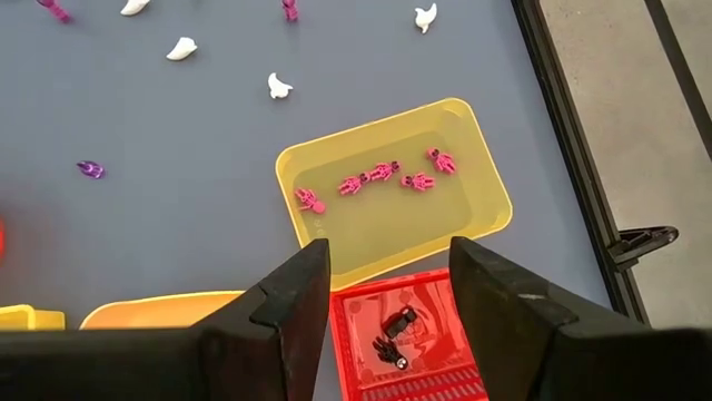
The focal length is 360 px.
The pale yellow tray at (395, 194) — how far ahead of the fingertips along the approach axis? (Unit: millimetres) Approx. 257 mm.
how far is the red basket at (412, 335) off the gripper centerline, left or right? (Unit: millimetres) 46 mm to the right, more or less.
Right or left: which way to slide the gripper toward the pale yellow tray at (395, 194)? Should be right.
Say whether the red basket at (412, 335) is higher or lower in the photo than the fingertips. The red basket at (412, 335) is lower in the photo.
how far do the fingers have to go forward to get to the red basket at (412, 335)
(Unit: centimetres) That'd be 18.8 cm.
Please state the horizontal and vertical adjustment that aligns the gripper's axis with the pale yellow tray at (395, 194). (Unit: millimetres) Go 31 mm to the right and 71 mm down.
